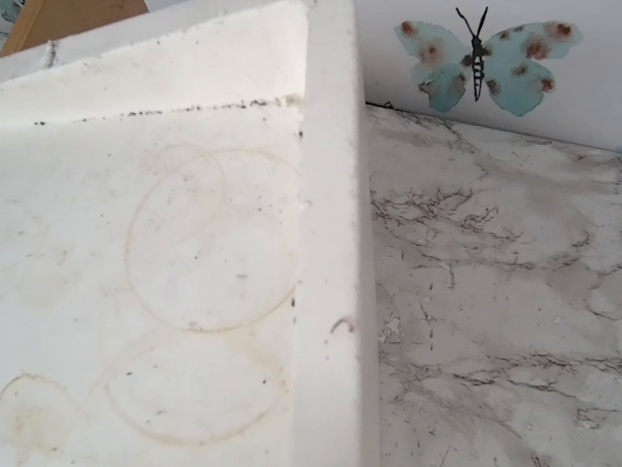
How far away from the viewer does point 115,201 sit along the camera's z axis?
165 millimetres

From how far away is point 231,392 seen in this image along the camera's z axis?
12.3 centimetres

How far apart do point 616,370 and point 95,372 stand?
35.6cm

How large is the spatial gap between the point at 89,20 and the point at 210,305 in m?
0.208

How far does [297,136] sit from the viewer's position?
0.158m

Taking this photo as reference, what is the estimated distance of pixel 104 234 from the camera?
0.160 meters

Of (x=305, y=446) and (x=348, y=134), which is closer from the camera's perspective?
(x=305, y=446)

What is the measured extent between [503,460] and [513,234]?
0.570 ft

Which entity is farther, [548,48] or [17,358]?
[548,48]

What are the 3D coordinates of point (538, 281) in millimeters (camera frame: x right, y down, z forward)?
(183, 38, 379)

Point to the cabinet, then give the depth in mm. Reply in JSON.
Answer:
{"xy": [73, 316], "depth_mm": 147}

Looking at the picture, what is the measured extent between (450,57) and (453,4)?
0.046 m

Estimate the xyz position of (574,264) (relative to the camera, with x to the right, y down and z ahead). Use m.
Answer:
(0.213, 0.025, 0.382)

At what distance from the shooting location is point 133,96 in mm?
178

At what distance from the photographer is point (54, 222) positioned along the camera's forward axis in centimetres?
16.8

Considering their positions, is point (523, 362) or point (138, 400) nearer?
point (138, 400)

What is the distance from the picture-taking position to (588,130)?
434 mm

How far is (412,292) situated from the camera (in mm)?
390
